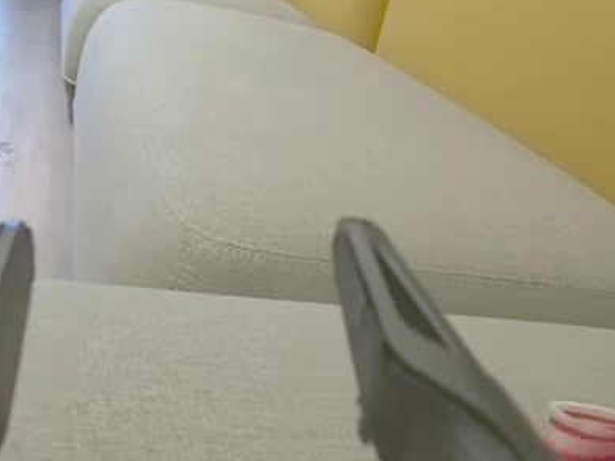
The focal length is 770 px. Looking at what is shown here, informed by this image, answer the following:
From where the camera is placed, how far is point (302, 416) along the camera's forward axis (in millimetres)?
327

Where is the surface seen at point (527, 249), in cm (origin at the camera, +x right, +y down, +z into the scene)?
(18.6, 1.5, 70.1)

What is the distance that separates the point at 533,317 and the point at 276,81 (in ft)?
1.478

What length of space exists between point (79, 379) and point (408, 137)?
609 millimetres

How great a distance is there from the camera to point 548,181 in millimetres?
874

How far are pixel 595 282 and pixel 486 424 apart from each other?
0.663 metres

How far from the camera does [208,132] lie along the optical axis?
2.448ft

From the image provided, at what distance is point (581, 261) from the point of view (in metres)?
0.715

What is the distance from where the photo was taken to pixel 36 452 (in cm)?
26.1

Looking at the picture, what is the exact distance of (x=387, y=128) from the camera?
2.890ft

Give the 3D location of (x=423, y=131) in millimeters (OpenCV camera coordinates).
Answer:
(131, -115, 914)

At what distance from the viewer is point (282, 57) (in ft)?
3.690

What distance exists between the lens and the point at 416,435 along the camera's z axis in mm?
84

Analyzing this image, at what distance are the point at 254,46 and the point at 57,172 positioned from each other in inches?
20.97

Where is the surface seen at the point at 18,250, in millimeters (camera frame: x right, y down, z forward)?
(-36, 3, 93)

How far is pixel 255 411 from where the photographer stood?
1.052ft
